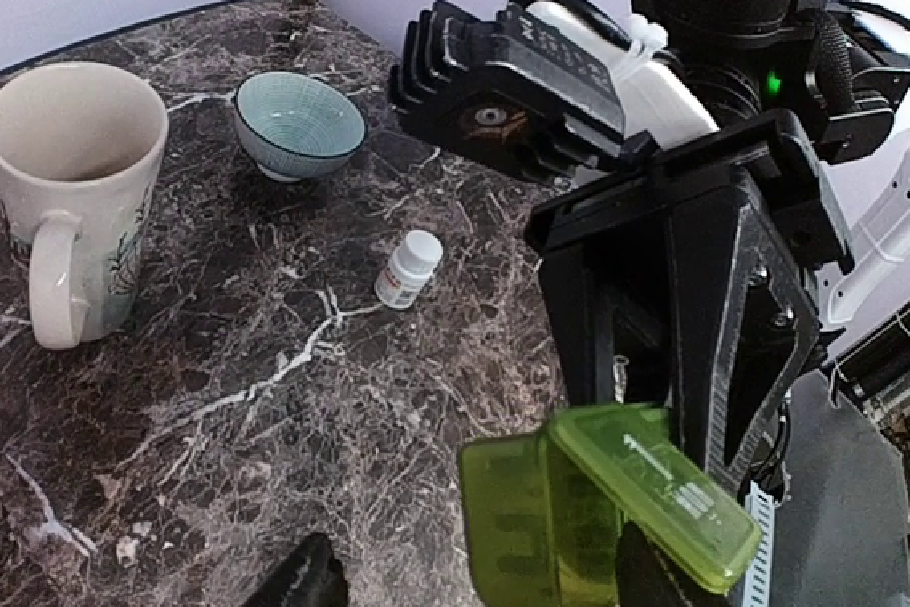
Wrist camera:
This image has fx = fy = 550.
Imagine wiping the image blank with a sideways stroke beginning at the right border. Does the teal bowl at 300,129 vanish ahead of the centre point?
no
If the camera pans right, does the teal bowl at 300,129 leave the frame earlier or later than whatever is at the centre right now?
earlier
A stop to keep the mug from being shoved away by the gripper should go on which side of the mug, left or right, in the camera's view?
left
